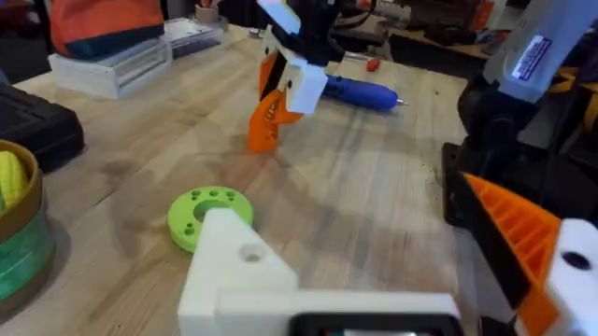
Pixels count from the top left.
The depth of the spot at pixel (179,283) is 313 millimetres.
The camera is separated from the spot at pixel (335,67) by 825 millimetres.
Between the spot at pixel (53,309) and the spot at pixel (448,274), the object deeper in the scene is the spot at pixel (448,274).
